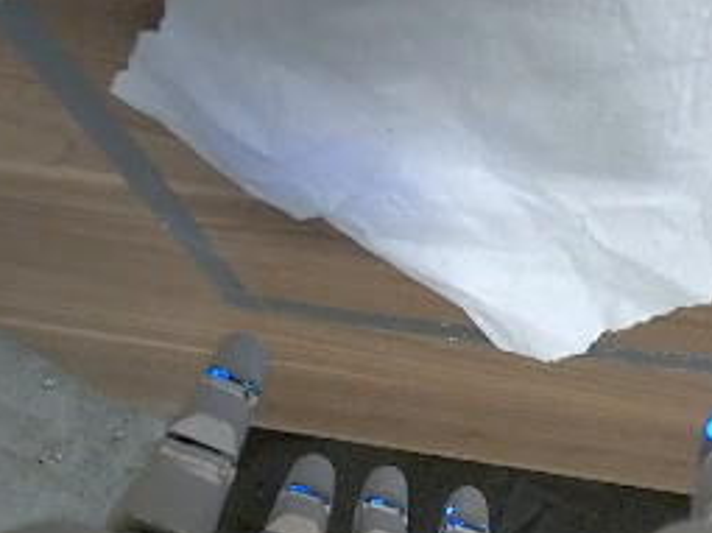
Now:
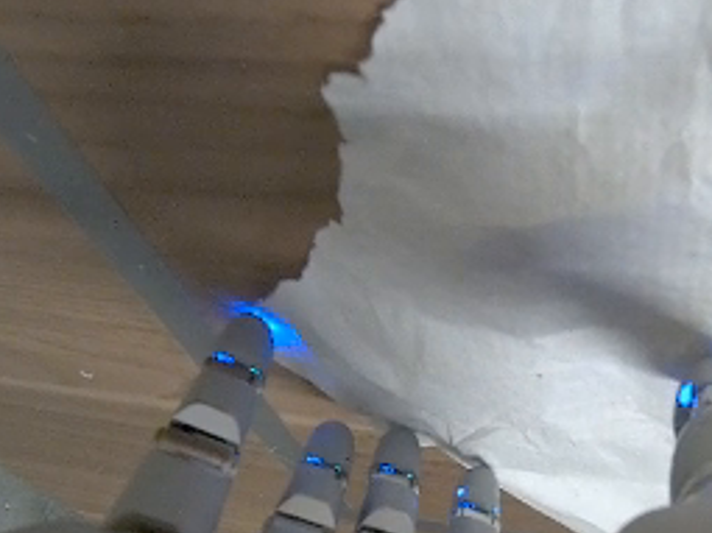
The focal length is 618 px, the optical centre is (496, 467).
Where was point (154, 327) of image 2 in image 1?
[24, 75]
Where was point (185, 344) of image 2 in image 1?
[61, 97]
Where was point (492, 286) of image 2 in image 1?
[337, 18]
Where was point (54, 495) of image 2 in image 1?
out of view
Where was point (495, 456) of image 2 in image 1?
[369, 222]
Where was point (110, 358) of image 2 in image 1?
out of view
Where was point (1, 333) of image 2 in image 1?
out of view
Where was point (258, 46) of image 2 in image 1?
out of view
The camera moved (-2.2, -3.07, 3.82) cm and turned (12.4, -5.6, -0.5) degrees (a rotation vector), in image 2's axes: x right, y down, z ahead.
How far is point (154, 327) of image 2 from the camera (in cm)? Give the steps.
Same point in image 1: (24, 75)
Lens distortion: small, but non-square pixels can throw off triangulation
Depth ≈ 19.8 cm
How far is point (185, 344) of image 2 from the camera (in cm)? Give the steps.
Same point in image 1: (61, 97)
Lens distortion: small, but non-square pixels can throw off triangulation
Depth ≈ 20.2 cm
